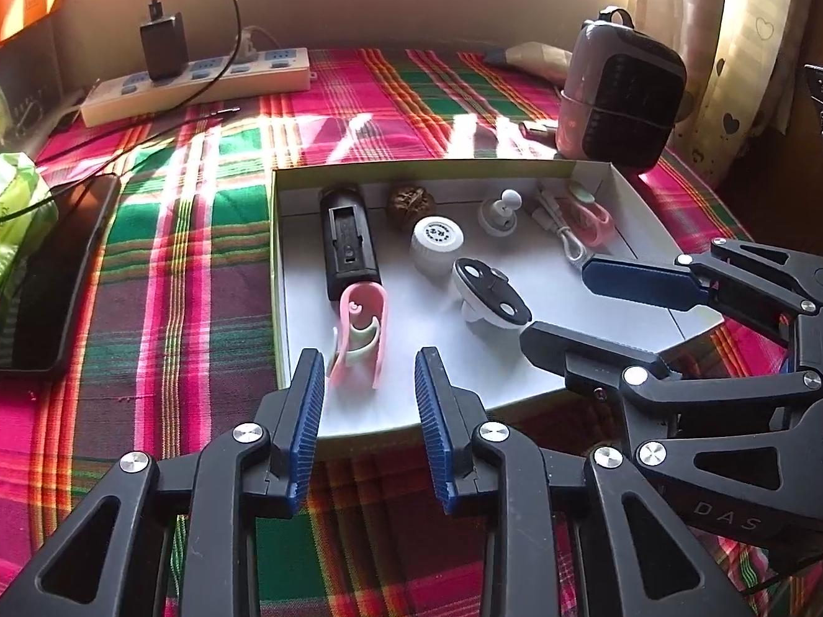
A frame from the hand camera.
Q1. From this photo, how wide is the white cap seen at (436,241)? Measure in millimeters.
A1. 25 millimeters.

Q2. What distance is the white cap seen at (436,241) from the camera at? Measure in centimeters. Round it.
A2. 19 centimeters.

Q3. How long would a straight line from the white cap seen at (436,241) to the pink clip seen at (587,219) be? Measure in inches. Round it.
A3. 4 inches.

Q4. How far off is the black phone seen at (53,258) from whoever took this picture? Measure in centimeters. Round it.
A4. 19 centimeters.

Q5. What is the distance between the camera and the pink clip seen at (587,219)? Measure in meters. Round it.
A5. 0.22 meters.

